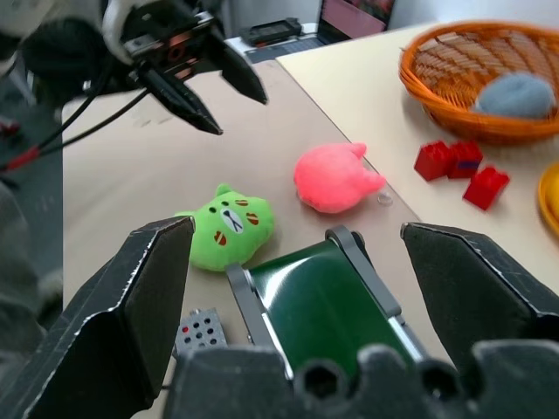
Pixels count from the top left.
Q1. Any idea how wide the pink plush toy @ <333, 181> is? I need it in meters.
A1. 0.080 m

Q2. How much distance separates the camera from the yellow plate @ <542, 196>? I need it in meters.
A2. 0.383 m

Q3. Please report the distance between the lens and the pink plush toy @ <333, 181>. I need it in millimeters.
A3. 376 mm

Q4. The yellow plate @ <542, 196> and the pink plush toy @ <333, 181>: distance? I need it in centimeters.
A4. 23.8 cm

